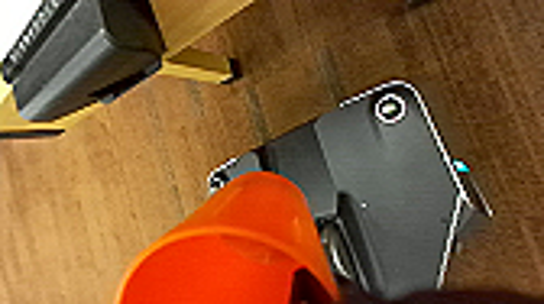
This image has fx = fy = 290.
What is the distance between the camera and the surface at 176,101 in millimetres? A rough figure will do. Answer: The surface at 176,101 sits about 1395 mm away.
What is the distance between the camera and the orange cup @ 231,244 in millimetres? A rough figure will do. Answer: The orange cup @ 231,244 sits about 159 mm away.
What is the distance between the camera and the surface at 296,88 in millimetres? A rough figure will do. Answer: The surface at 296,88 sits about 1017 mm away.
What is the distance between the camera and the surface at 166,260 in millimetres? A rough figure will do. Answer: The surface at 166,260 sits about 141 mm away.
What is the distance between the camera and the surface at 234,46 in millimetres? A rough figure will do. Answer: The surface at 234,46 sits about 1156 mm away.
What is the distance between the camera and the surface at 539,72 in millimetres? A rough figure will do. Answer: The surface at 539,72 sits about 657 mm away.
